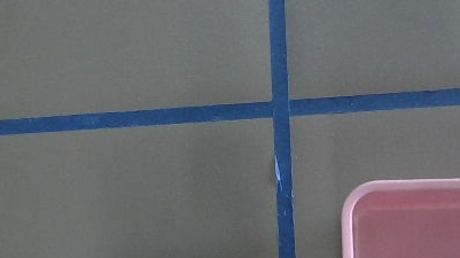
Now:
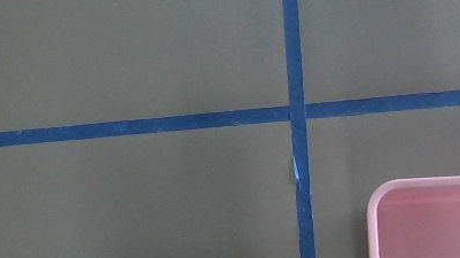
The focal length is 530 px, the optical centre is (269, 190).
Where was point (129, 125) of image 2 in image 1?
[102, 118]
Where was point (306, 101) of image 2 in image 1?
[291, 97]
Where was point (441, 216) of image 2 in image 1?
[432, 224]
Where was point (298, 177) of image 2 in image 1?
[280, 178]
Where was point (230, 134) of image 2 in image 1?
[208, 130]
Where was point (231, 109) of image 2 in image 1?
[210, 103]
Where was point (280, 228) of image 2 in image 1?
[259, 233]
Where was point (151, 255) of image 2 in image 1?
[121, 257]
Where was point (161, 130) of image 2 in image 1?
[135, 124]
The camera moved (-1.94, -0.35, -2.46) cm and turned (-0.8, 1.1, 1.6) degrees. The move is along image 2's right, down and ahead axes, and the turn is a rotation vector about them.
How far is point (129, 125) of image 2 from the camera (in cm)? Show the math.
Match in image 1: (102, 118)
Lens distortion: small
Corrected for the turn = (102, 118) rotated by (0.8, -1.1, -1.6) degrees = (88, 115)
Disparity in x = 88 - 129 = -41 px
Pixels from centre = 88 - 269 = -181 px
Depth = (focal length * move right - pixels from centre * move ahead) / disparity = (530 * (-1.94) - (-181) * (-2.46)) / (-41) = (-1028.2 - 445.26) / (-41) = -1473.46 / (-41) = 35.9 cm
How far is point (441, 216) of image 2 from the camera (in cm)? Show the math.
Match in image 1: (432, 224)
Lens distortion: small
Corrected for the turn = (432, 224) rotated by (0.8, -1.1, -1.6) degrees = (422, 212)
Disparity in x = 422 - 441 = -19 px
Pixels from centre = 422 - 269 = 153 px
Depth = (focal length * move right - pixels from centre * move ahead) / disparity = (530 * (-1.94) - 153 * (-2.46)) / (-19) = (-1028.2 - (-376.38)) / (-19) = -651.82 / (-19) = 34.3 cm
